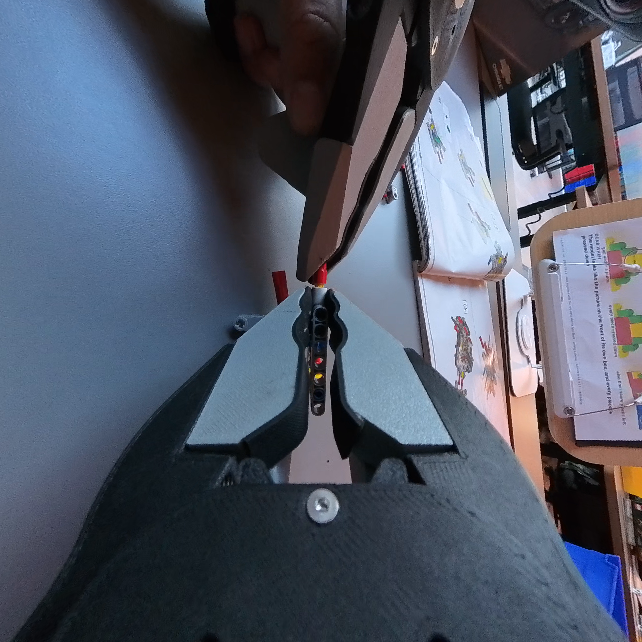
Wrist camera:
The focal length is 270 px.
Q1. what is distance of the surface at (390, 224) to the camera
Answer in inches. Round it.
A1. roughly 10 inches

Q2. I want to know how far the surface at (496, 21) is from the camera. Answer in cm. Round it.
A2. roughly 45 centimetres

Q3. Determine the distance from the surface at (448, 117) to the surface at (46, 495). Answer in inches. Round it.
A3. roughly 19 inches

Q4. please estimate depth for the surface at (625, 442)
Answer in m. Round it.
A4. roughly 0.35 metres

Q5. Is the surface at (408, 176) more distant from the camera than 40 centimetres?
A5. no

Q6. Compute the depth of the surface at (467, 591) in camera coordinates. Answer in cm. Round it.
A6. roughly 4 centimetres

